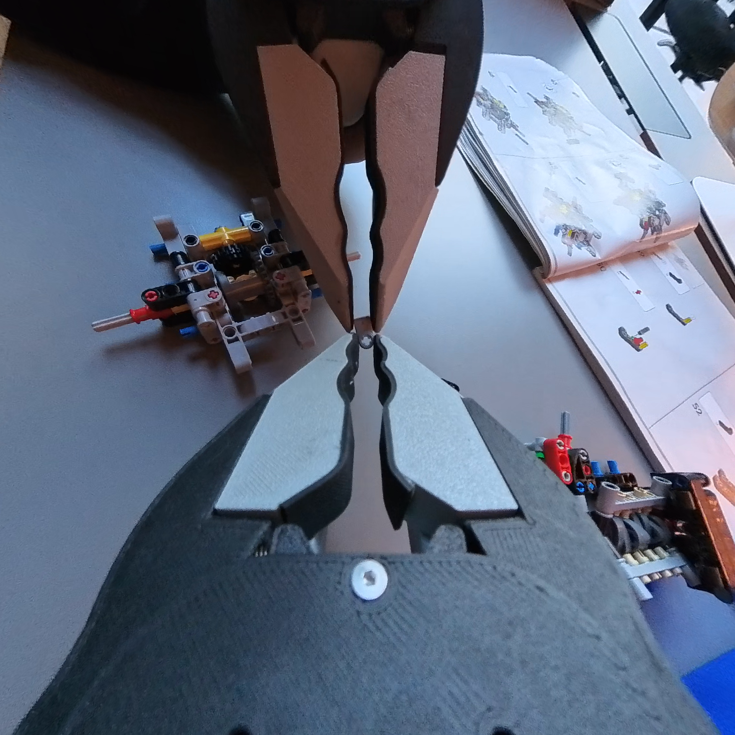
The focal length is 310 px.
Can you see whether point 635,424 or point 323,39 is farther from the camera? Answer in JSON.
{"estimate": "point 635,424"}
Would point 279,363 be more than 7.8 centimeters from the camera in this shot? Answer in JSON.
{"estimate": true}
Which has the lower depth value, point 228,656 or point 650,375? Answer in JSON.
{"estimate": "point 228,656"}
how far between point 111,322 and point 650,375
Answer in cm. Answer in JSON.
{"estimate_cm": 34}
